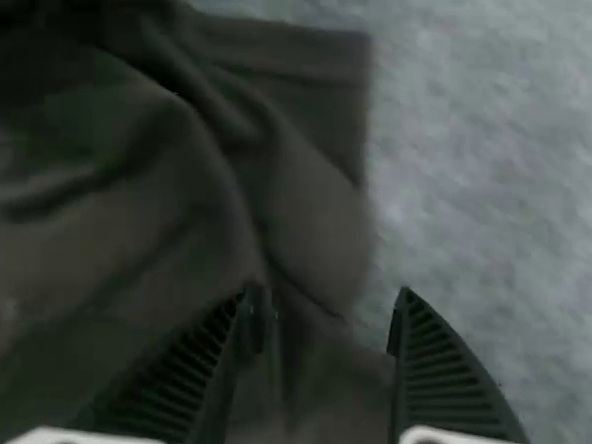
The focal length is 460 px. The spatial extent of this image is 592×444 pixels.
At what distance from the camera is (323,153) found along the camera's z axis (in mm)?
147

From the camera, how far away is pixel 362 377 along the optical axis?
0.456ft

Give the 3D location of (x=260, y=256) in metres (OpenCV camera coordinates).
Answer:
(-0.011, 0.011, 0.142)

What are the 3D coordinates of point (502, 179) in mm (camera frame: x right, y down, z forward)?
(70, -14, 156)

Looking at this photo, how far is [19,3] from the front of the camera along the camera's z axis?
143 millimetres

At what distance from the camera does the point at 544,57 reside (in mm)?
161

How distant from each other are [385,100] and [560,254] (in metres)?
0.079

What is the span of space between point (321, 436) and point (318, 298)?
41 mm

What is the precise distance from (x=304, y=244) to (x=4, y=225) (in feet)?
0.298

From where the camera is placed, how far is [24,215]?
14.0cm

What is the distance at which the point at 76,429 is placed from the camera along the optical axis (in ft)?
0.248

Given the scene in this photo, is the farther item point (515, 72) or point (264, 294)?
point (515, 72)

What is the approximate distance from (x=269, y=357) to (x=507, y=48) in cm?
13.2

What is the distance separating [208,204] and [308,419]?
7.2 centimetres

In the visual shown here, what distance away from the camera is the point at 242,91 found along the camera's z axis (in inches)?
5.70

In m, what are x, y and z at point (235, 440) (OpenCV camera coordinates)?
(-0.018, 0.065, 0.136)

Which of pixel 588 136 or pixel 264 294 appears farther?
pixel 588 136

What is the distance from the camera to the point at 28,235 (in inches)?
5.48

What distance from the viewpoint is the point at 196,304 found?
0.464ft

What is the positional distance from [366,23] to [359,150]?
0.044 metres
